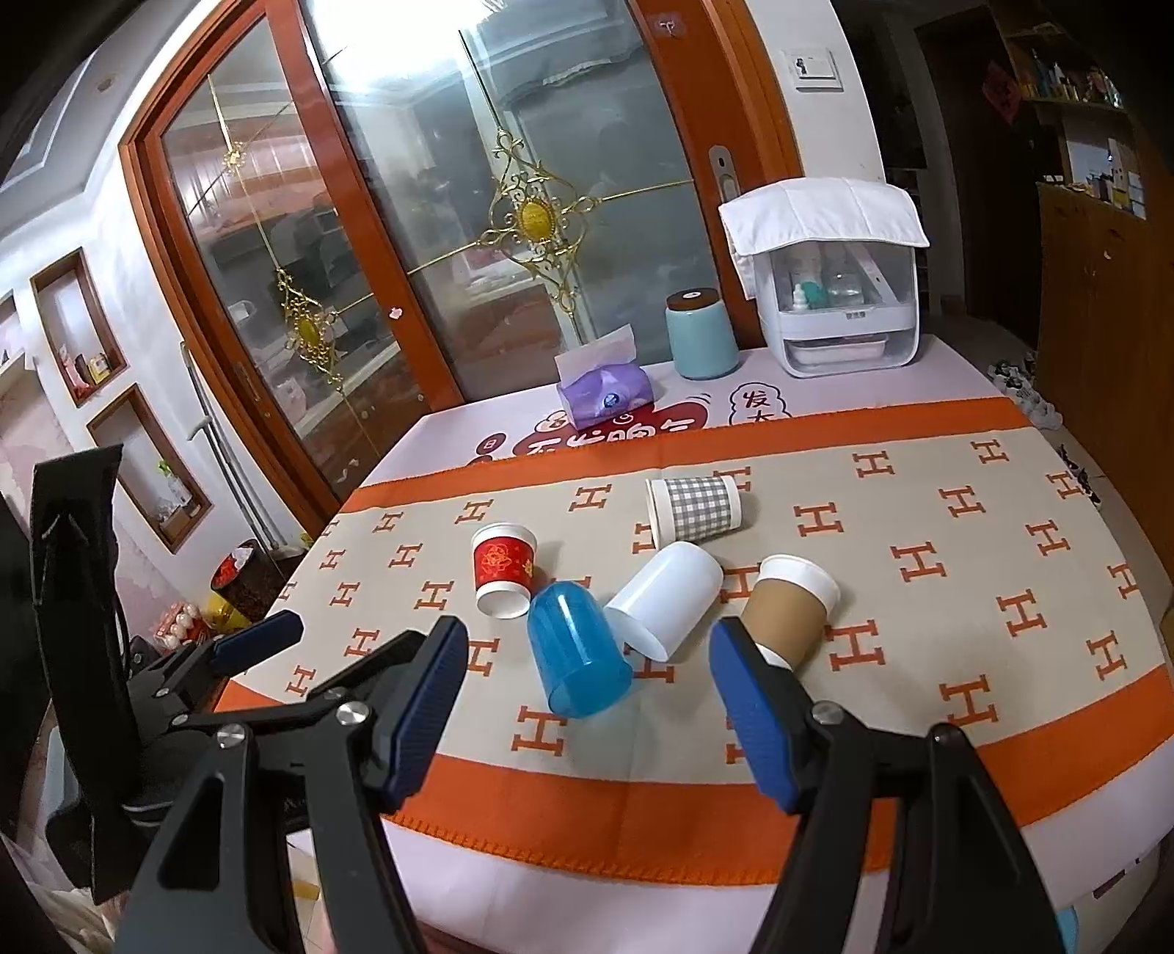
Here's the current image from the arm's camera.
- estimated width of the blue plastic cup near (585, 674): 0.064m.
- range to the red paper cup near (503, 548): 0.444m.
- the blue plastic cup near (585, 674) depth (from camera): 0.309m.
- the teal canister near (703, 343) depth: 0.677m.
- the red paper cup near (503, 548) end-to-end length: 0.099m.
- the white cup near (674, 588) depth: 0.354m.
